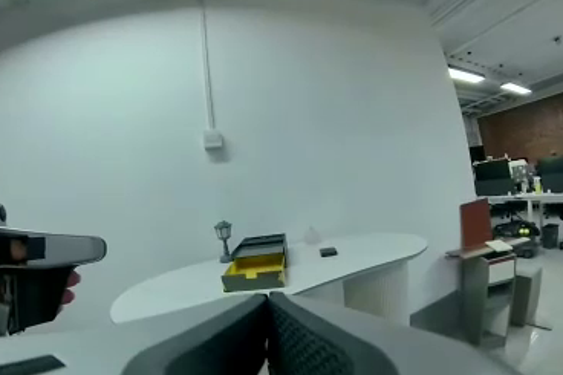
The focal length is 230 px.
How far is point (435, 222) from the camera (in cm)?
142.3
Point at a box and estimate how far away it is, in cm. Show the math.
Pixel: (260, 259)
Endpoints: (232, 264), (287, 261)
Size in pixels = sqrt((287 - 232)^2 + (264 - 261)^2) = 55 px
Actual size: about 20.8 cm
Depth = focal length * actual size / size in pixels = 230 * 20.8 / 55 = 87.0 cm
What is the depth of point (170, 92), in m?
1.093
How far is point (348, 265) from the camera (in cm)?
74.5
